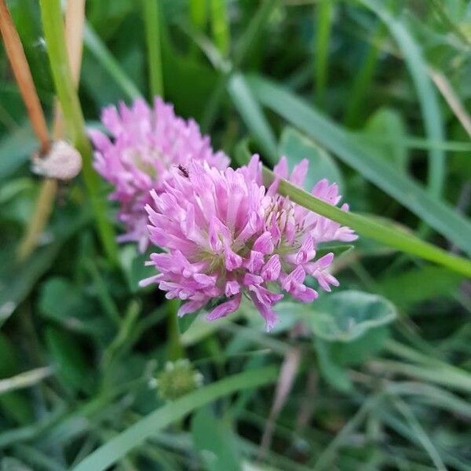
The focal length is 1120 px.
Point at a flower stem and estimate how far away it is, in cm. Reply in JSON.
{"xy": [173, 331], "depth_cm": 19.4}
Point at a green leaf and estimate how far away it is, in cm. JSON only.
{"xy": [349, 315], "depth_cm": 18.5}
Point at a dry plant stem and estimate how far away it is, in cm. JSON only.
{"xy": [38, 217], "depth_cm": 20.3}
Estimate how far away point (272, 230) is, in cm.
15.3
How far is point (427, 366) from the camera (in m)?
0.199
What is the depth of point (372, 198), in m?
0.222
